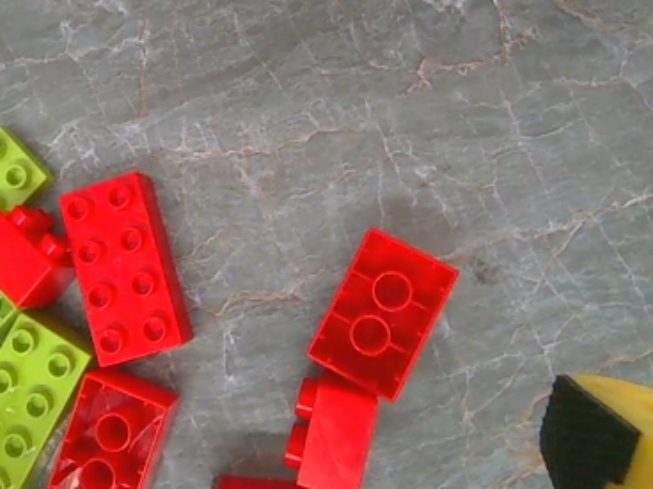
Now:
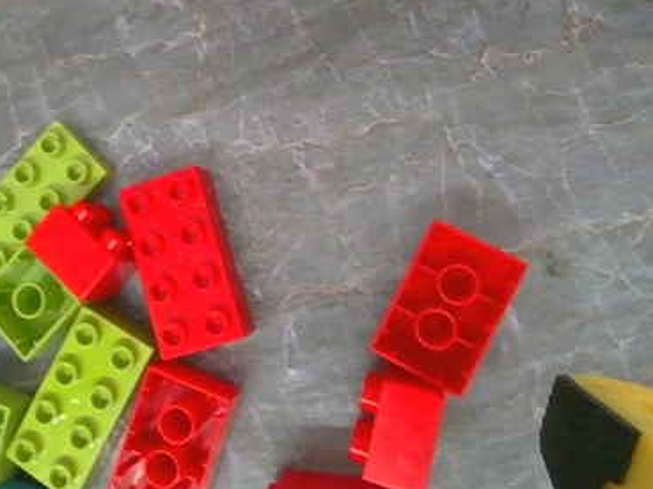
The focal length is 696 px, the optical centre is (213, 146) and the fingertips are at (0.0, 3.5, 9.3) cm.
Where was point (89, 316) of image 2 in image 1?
[26, 323]
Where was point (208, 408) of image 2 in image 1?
[145, 415]
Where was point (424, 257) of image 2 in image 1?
[360, 264]
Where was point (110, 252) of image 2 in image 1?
[49, 258]
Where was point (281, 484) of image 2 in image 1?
out of view
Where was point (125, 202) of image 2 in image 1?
[65, 208]
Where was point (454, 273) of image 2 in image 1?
[389, 280]
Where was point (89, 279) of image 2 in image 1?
[27, 285]
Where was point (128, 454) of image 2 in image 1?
[64, 463]
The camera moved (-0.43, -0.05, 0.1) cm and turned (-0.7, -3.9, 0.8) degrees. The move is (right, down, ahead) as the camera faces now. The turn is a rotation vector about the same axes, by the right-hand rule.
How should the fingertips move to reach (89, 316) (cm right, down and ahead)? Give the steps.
Match in image 1: (26, 323)
Lens distortion: small, but the shift is too small to rely on once the turn is undone
Depth ≈ 25.5 cm
Right of the camera = (x - centre x) · depth / focal length = (89 - 213) · 25.5 / 696 = -4.5 cm
Down from the camera = (y - centre y) · depth / focal length = (316 - 146) · 25.5 / 696 = 6.2 cm
Offset = (right, down, depth) - fingertips = (-4.5, 6.2, 25.5) - (0.0, 3.5, 9.3) = (-4.5, 2.7, 16.2) cm
Between the fingers? no
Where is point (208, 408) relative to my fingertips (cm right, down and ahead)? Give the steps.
Match in image 1: (145, 415)
Lens distortion: small
Without the rotation = (145, 415) rotated by (0.7, 3.9, -0.8) degrees = (196, 405)
Parallax in x = 196 - 208 = -12 px
Pixels from centre = 196 - 213 = -17 px
Depth = (focal length · move right - pixels from centre · move ahead) / parallax = (696 · (-0.43) - (-17) · 0.1) / (-12) = (-299.28 - (-1.7)) / (-12) = -297.58 / (-12) = 24.8 cm
Right of the camera = (x - centre x) · depth / focal length = (208 - 213) · 24.8 / 696 = -0.2 cm
Down from the camera = (y - centre y) · depth / focal length = (408 - 146) · 24.8 / 696 = 9.3 cm
Offset = (right, down, depth) - fingertips = (-0.2, 9.3, 24.8) - (0.0, 3.5, 9.3) = (-0.2, 5.8, 15.5) cm
Between the fingers? no
